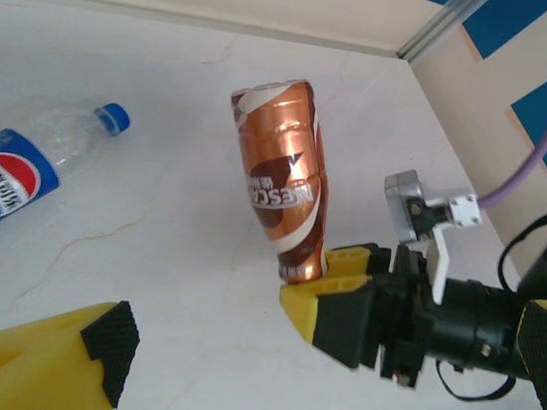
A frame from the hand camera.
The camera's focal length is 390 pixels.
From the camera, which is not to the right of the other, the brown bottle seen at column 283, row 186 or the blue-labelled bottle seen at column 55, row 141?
the blue-labelled bottle
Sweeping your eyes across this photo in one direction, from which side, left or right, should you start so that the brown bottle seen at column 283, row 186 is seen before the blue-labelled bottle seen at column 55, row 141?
right
